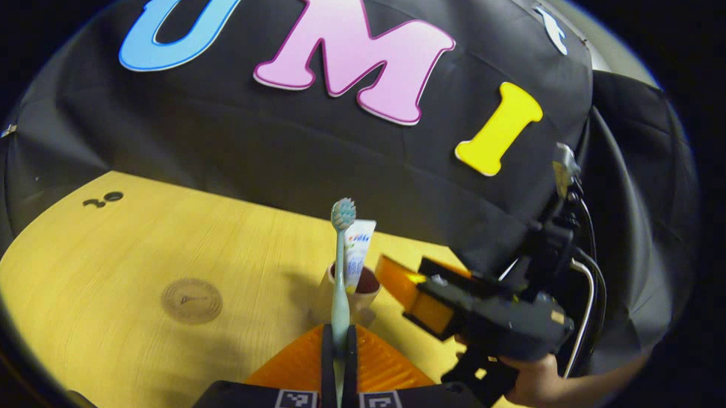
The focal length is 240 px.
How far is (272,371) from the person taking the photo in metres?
0.068

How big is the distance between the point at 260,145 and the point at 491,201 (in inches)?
25.51

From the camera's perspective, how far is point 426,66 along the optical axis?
0.432m

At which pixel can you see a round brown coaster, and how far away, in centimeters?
(190, 301), 23.4 centimeters

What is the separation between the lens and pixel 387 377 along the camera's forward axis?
70 millimetres

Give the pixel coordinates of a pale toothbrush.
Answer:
[340, 270]

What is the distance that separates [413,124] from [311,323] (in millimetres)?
491

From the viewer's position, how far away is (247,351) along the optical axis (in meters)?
0.206

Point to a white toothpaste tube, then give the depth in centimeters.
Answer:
(359, 246), 31.0 centimeters

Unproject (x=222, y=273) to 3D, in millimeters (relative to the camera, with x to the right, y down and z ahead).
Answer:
(-220, 121, 315)

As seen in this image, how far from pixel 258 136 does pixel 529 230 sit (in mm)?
923

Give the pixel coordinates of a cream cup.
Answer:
[353, 301]

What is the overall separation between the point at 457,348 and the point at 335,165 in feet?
1.605

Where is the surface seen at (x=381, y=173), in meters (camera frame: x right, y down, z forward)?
(0.045, -0.084, 0.572)

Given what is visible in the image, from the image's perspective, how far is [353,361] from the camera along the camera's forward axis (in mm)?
82

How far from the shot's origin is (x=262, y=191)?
0.541 m

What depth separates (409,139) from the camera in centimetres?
53.0

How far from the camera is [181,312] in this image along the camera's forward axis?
0.209m

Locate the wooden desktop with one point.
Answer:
[112,262]

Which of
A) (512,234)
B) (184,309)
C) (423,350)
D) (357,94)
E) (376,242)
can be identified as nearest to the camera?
(184,309)

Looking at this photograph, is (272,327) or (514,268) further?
(514,268)

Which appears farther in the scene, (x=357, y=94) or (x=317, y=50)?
(x=357, y=94)
